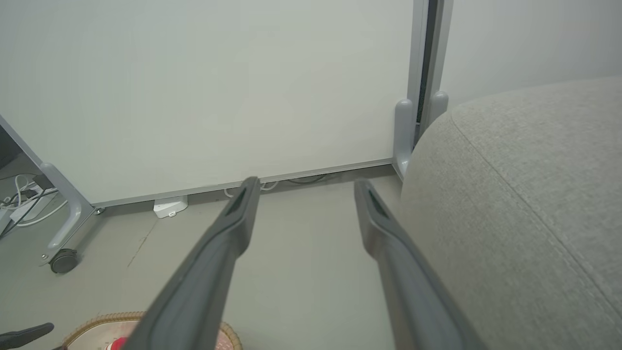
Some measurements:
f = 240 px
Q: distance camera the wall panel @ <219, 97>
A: Somewhere near 52.5 cm.
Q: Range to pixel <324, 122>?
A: That's 57.4 cm.
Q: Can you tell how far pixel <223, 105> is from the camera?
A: Maybe 53.7 cm.
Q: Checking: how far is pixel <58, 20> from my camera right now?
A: Looks like 41.6 cm.
